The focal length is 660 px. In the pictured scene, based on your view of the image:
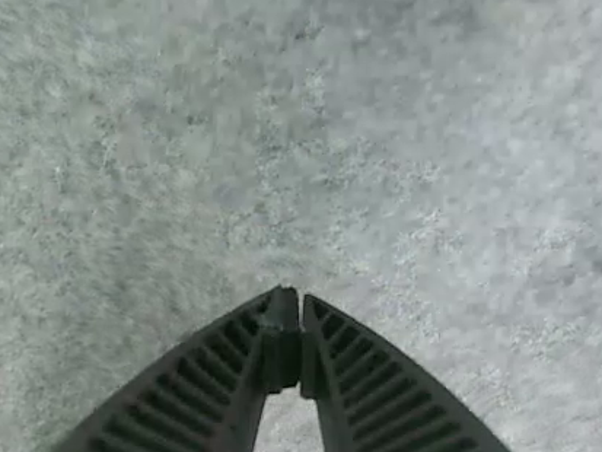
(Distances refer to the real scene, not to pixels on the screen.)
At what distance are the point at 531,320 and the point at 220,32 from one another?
188mm

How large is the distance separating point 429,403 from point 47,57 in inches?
8.45

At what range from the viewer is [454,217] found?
28.8cm

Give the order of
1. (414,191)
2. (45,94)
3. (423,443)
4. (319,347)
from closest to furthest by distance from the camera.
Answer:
(423,443) < (319,347) < (45,94) < (414,191)

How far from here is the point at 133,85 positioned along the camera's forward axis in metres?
0.261

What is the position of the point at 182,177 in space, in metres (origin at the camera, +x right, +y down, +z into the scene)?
(-0.048, -0.020, 0.269)

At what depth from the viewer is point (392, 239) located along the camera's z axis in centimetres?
28.6

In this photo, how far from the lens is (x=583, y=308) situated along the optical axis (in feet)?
0.993

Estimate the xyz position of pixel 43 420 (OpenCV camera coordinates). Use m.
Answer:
(-0.103, 0.078, 0.276)

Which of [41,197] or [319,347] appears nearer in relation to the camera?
[319,347]

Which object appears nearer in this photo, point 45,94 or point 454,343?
point 45,94

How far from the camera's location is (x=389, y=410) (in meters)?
0.098

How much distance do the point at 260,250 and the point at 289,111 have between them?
0.194 ft

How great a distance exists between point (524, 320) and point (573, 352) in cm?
3.0

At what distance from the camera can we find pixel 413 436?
9.2 cm

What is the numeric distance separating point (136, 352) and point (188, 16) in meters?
0.137

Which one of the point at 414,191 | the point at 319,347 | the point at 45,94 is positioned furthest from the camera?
the point at 414,191

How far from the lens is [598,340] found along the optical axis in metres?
0.306

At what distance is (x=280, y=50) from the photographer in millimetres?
266

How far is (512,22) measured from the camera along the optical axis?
0.276 meters

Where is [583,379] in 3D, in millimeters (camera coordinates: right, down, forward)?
(135, 73, 309)

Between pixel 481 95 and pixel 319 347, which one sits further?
pixel 481 95

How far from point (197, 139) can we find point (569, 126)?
163mm
